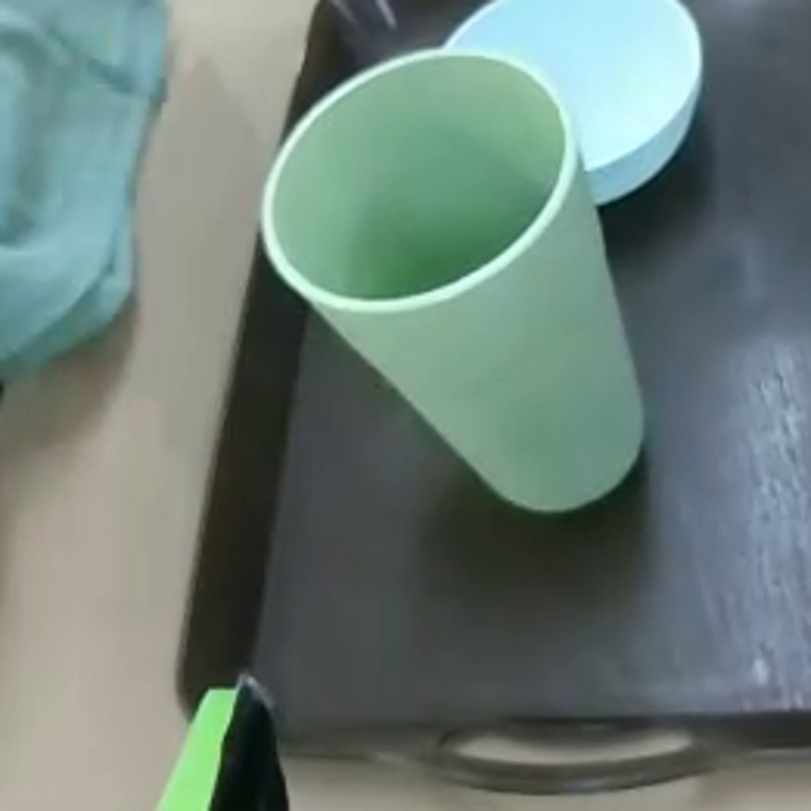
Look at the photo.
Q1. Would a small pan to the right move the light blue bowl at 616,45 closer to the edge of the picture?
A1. no

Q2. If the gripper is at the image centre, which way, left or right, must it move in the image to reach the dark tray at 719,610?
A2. right

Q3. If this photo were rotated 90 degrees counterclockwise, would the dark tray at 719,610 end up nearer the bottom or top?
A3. top

